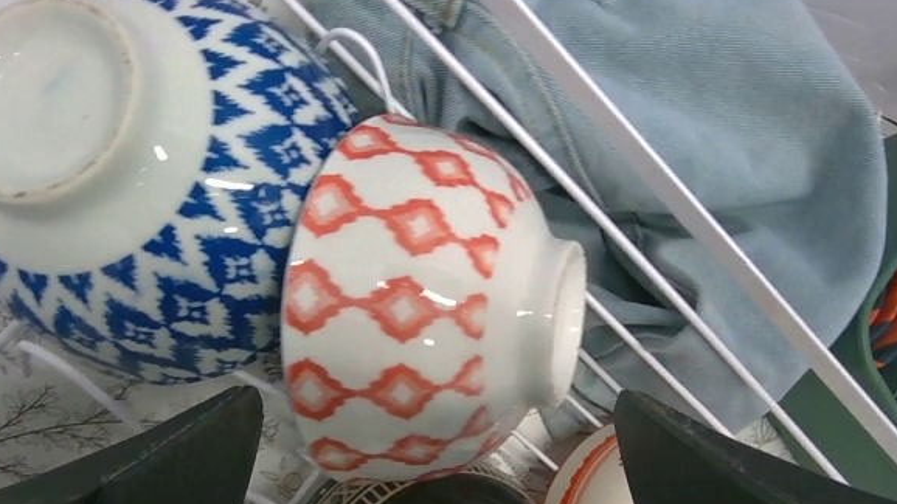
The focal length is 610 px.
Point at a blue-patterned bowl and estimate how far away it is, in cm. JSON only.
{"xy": [149, 132], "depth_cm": 13.0}
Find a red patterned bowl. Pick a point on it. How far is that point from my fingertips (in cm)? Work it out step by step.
Where the fingertips would meet: at (436, 405), depth ≈ 14.9 cm
Red patterned bowl: at (435, 298), depth ≈ 14.5 cm
Forward = object depth − fingertip depth = 14.5 − 14.9 = -0.4 cm
Right of the fingertips ≈ 0.0 cm
Down from the fingertips ≈ -2.6 cm
Straight-line distance = √(forward² + right² + down²) = √((-0.4)² + 0.0² + (-2.6)²) = 2.6 cm
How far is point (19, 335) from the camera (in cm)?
20.9
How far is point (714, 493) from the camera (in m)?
0.098
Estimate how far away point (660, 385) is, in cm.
27.2
